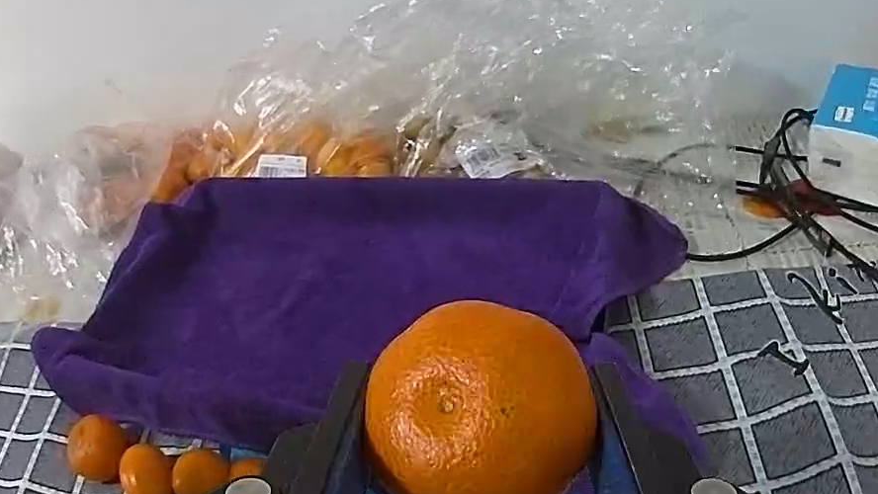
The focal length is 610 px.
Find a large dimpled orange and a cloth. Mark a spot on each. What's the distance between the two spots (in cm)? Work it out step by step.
Large dimpled orange: at (482, 416), depth: about 9.1 cm
Cloth: at (351, 273), depth: about 40.7 cm
Difference in the image plane: about 8.8 cm
Depth difference = 40.7 - 9.1 = 31.6 cm
Straight-line distance = sqrt(difference in the image plane^2 + depth difference^2) = sqrt(8.8^2 + 31.6^2) = 32.8 cm
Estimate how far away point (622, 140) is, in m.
0.47
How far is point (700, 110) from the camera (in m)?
0.46
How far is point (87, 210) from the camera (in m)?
0.44
